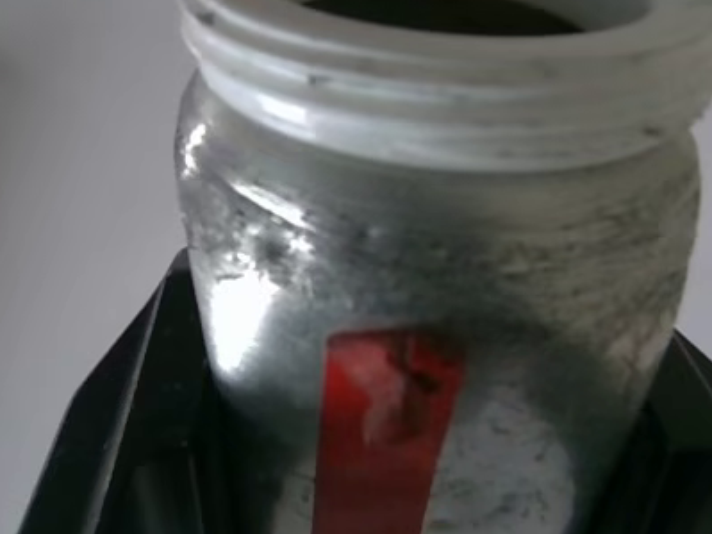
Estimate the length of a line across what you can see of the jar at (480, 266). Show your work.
Physical span ≈ 4.3 cm
Edges: (190, 255), (684, 274)
Span in the image = √((684 − 190)² + (274 − 255)²) = 494 px
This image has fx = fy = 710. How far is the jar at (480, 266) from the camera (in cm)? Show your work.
Distance from the camera = focal length × physical span ÷ span in the image = 710 × 4.3 ÷ 494 = 6.2 cm
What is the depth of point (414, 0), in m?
0.068
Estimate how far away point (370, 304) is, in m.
0.055
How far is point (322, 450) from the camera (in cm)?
6.1
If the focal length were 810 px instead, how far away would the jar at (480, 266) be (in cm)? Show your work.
Distance from the camera = focal length × physical span ÷ span in the image = 810 × 4.3 ÷ 494 = 7.1 cm
